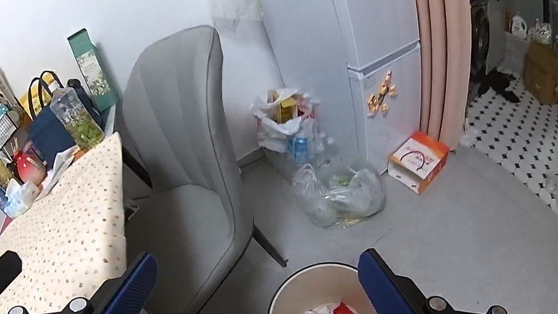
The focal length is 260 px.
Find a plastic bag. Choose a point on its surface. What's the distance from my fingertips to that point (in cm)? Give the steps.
Where the fingertips would meet: pixel (258, 248), depth ≈ 12.9 cm
Plastic bag: pixel (338, 194), depth ≈ 92.6 cm
Ahead = object depth - fingertip depth = 92.6 - 12.9 = 79.7 cm
Right of the fingertips ≈ 30.7 cm
Down from the fingertips ≈ 2.5 cm
Straight-line distance = sqrt(ahead^2 + right^2 + down^2) = sqrt(79.7^2 + 30.7^2 + 2.5^2) = 85.4 cm
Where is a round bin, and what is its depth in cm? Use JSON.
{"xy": [319, 284], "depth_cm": 58.1}
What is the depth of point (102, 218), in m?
0.371
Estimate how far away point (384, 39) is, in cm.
70.9
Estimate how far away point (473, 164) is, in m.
0.956
